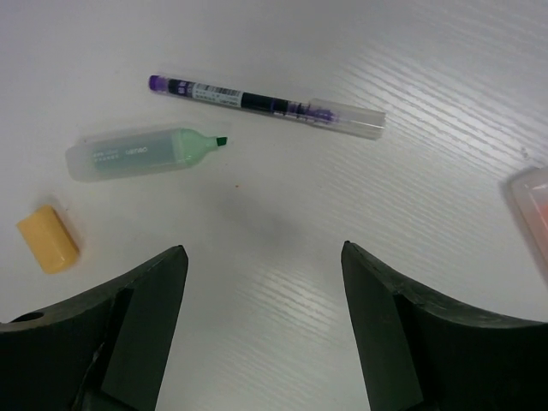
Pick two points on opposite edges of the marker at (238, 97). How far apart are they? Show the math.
Physical span ≈ 14.2 cm
Edge pixels: (149, 79), (384, 127)
Apparent span = sqrt((384 - 149)^2 + (127 - 79)^2) = 240 px
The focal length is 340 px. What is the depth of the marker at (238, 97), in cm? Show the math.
Distance from the camera = focal length * physical span / apparent span = 340 * 14.2 / 240 = 20.1 cm
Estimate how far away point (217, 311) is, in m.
0.227
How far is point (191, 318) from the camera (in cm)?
23.0
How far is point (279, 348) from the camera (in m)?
0.226
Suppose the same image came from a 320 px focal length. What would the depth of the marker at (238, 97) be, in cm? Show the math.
Distance from the camera = focal length * physical span / apparent span = 320 * 14.2 / 240 = 18.9 cm
